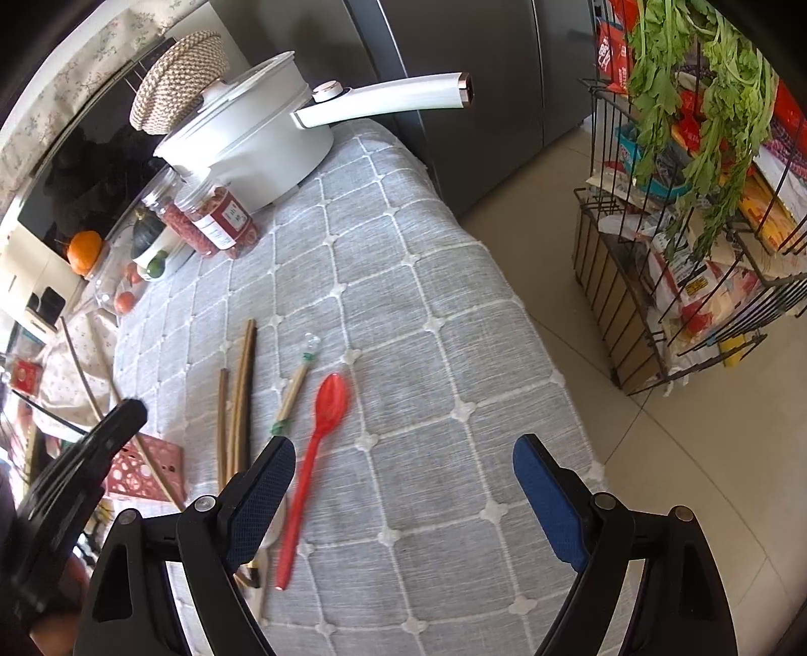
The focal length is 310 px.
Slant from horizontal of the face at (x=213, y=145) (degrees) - 90 deg
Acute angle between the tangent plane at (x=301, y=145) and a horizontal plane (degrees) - 84 deg
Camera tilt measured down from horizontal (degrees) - 58 deg
